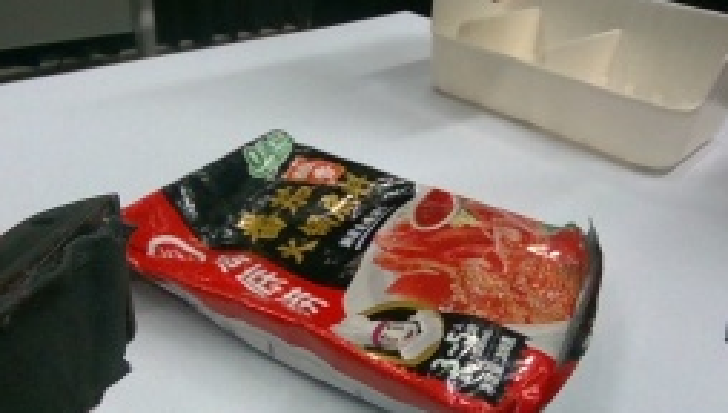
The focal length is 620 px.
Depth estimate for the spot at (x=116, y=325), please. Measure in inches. 3.3 inches
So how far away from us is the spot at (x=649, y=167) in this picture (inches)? 17.0 inches
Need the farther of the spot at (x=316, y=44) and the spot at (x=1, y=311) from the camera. The spot at (x=316, y=44)
